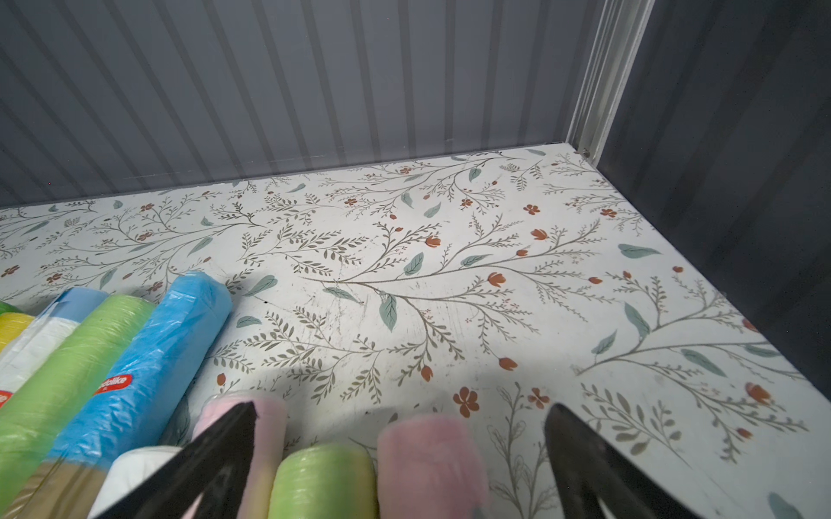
Relative to the gripper, the green roll at (323, 480) is on the left.
The correct sideways move for the gripper to line up with the pink roll at (432, 463) is to the right.
